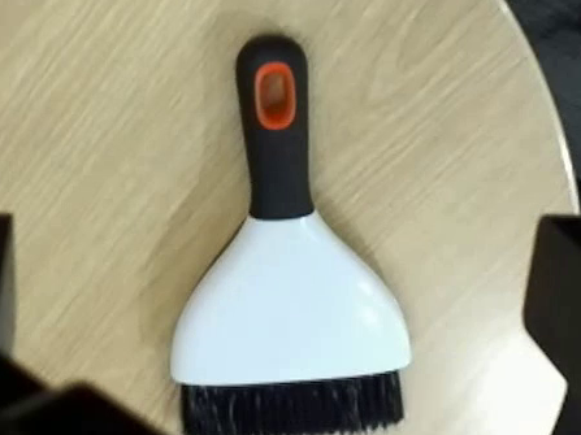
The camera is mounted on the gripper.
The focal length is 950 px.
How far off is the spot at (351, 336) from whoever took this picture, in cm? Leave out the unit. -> 60.4
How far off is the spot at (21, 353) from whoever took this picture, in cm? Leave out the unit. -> 60.9
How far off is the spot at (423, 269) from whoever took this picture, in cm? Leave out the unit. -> 61.2
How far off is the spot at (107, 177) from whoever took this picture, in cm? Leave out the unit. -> 54.4
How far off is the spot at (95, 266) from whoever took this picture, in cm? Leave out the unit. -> 57.8
